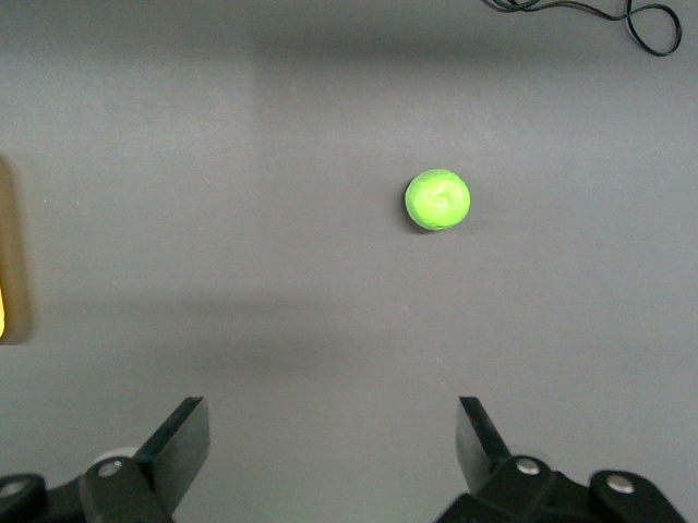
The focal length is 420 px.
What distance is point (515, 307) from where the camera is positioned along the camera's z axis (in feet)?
1.89

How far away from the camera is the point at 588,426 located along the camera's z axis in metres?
0.61

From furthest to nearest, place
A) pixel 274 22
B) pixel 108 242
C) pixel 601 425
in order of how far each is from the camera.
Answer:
1. pixel 601 425
2. pixel 108 242
3. pixel 274 22

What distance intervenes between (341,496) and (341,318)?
281mm

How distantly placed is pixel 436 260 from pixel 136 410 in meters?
0.48

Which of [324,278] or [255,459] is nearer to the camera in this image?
[324,278]

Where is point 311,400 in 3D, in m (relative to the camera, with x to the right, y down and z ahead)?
(-0.058, 0.196, 0.603)

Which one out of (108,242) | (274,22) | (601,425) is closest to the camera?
(274,22)

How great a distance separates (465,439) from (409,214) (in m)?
0.40

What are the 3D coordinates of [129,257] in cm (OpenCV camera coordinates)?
(-30.0, -0.7, 56.5)

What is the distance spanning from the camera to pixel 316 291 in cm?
57.2

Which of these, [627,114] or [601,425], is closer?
[627,114]

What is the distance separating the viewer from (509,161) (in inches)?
21.21

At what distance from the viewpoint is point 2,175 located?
1.793ft

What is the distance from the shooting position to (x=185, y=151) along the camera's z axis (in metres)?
0.54

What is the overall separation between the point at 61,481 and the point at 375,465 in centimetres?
47.2

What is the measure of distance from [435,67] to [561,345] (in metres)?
0.41

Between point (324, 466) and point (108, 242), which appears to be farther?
point (324, 466)

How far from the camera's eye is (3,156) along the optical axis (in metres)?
0.54

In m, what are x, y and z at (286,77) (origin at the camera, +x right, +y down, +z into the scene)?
(-0.081, -0.230, 0.522)

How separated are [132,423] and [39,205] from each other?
329mm

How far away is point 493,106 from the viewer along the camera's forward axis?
52.6 cm

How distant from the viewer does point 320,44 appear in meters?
0.51
